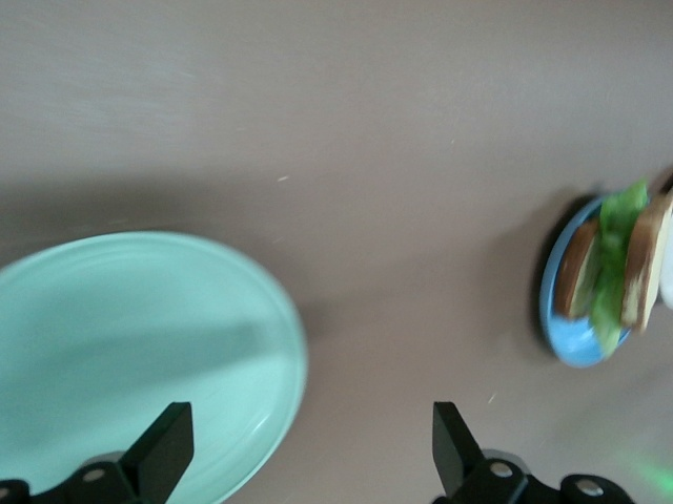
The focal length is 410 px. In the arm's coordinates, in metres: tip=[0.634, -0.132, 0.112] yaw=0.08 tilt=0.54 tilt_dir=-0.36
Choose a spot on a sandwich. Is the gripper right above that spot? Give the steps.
Sandwich: pixel (618, 263)
Where the gripper would land: (244, 314)
Gap right in the image ≈ 0.316 m
Gap up in the image ≈ -0.007 m (as if seen from straight overhead; perspective puts the point's pixel above the landing spot)
Image right, in the arm's axes = (cos(yaw), sin(yaw)) = (cos(0.08), sin(0.08)) = (0.997, 0.080)
Image up, in the arm's axes = (-sin(yaw), cos(yaw)) = (-0.080, 0.997)
Move = gap right · image right + gap up · image up = 0.316 · (0.997, 0.080) + (-0.007) · (-0.080, 0.997) = (0.316, 0.018) m
New position = tip + move = (0.634, -0.132) + (0.316, 0.018) = (0.950, -0.114) m
Length of the move = √(0.316² + 0.018²) = 0.317 m
Lined up (within 0.02 m)? 0.317 ≥ 0.02, so no
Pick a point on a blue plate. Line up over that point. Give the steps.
Blue plate: pixel (569, 343)
Where the gripper would land: (244, 314)
Gap right in the image ≈ 0.358 m
Gap up in the image ≈ -0.125 m
Image right, in the arm's axes = (cos(yaw), sin(yaw)) = (cos(0.08), sin(0.08)) = (0.997, 0.080)
Image up, in the arm's axes = (-sin(yaw), cos(yaw)) = (-0.080, 0.997)
Move = gap right · image right + gap up · image up = 0.358 · (0.997, 0.080) + (-0.125) · (-0.080, 0.997) = (0.367, -0.096) m
New position = tip + move = (0.634, -0.132) + (0.367, -0.096) = (1.001, -0.228) m
Length of the move = √(0.367² + (-0.096)²) = 0.379 m
Lined up before the move (within 0.02 m)? 0.379 ≥ 0.02, so no
